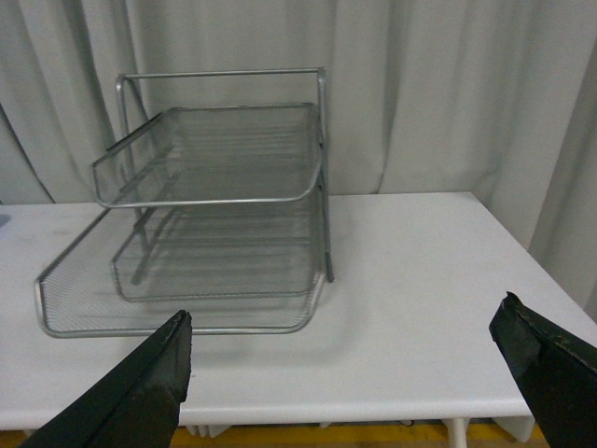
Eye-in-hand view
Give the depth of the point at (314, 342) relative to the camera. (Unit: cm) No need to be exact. 43 cm
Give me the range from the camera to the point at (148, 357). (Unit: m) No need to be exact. 0.08 m
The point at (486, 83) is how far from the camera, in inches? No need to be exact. 25 in
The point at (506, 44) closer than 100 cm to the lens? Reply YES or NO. YES
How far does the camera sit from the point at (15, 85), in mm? 621 mm
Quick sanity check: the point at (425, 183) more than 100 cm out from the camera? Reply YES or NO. NO
